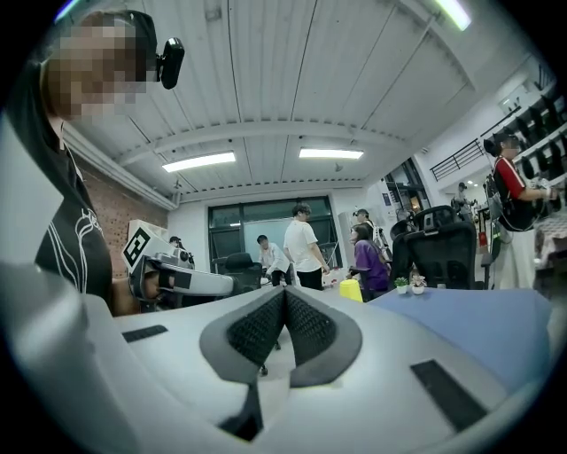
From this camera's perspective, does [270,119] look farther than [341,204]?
No

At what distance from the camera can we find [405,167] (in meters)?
4.82

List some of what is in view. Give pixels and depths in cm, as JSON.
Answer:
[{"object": "yellow cup", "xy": [351, 289], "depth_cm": 31.0}]

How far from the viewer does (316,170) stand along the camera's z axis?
3187 mm

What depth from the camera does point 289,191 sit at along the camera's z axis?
3.56m

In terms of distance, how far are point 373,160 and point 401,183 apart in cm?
323.8

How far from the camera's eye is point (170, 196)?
292.4 cm

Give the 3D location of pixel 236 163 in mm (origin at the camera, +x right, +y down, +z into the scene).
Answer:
(-990, -1185, 2456)

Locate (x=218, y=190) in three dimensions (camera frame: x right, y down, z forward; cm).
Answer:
(-177.6, -86.4, 326.3)

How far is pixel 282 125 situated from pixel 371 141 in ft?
5.42

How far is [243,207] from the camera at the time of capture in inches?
147.16

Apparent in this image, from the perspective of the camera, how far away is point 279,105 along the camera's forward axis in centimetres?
144.1

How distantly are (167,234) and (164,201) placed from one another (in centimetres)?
85.6

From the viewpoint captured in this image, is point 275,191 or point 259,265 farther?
point 275,191

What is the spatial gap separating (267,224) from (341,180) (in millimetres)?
2582

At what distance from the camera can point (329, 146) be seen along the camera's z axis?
2345mm

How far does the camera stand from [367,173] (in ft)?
11.55

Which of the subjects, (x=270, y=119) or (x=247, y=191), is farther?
(x=247, y=191)
